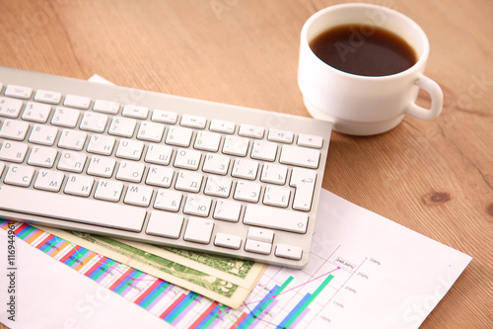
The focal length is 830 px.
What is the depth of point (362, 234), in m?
0.545
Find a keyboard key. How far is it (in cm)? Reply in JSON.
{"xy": [275, 218], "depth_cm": 53.4}
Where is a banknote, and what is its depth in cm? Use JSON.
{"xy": [168, 268], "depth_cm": 52.6}
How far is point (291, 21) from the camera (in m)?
0.686
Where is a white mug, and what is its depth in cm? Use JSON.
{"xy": [361, 90], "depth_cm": 55.7}
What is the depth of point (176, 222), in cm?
53.3
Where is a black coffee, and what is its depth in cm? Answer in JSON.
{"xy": [364, 50], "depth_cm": 58.9}
